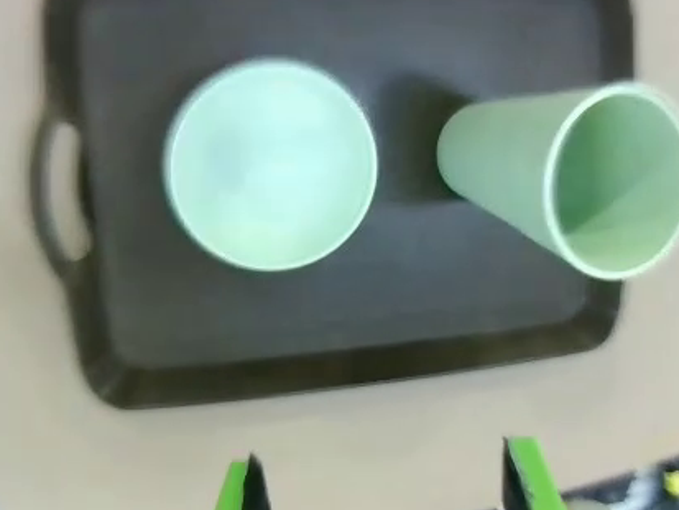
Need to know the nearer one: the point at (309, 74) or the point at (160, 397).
point at (309, 74)
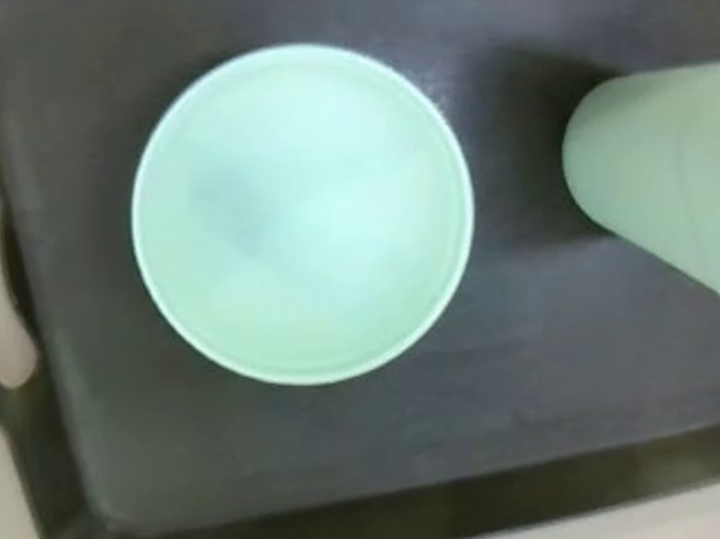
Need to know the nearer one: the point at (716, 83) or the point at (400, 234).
point at (716, 83)
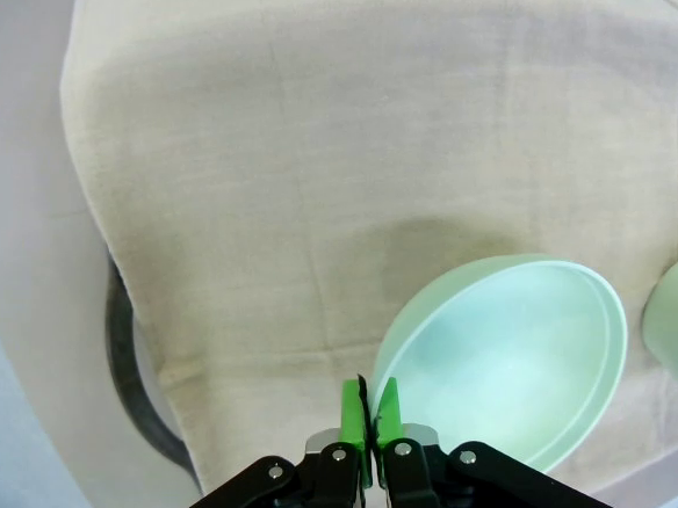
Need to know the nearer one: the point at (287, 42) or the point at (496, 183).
point at (287, 42)
